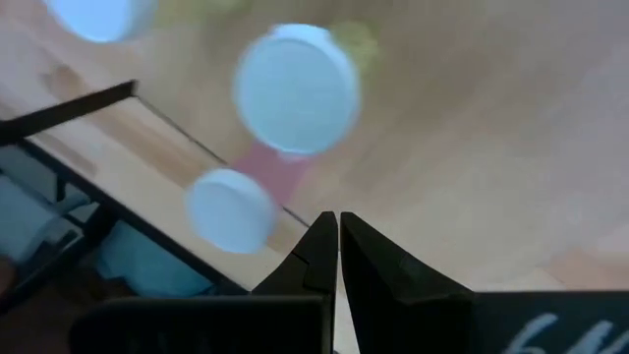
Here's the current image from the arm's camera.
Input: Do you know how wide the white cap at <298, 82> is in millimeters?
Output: About 27 mm.
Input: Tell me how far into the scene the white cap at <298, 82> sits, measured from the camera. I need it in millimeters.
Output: About 66 mm.
